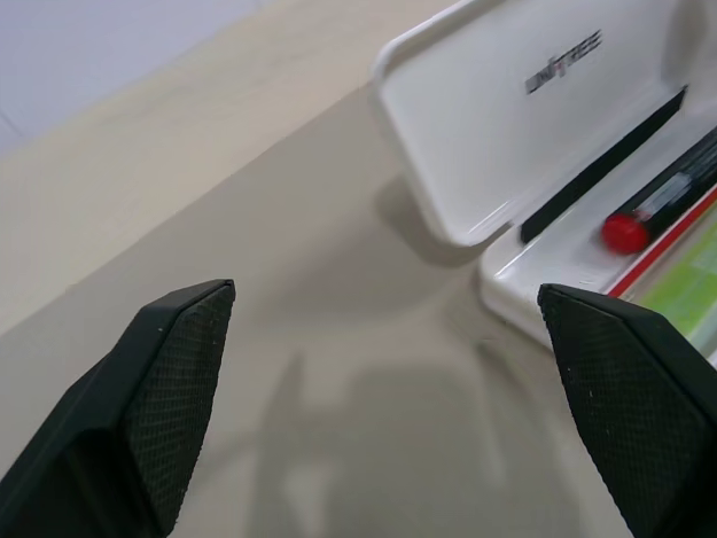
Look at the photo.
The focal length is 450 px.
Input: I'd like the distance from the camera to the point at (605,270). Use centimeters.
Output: Depth: 17.2 cm.
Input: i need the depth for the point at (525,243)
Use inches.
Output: Somewhere near 7.3 in.
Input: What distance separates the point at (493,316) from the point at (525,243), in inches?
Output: My estimate is 1.4 in.
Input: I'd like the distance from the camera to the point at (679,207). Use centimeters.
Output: The camera is 17.0 cm from the point at (679,207).
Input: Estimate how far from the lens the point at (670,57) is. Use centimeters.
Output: 21.8 cm from the camera.
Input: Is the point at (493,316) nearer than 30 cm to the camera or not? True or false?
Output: true
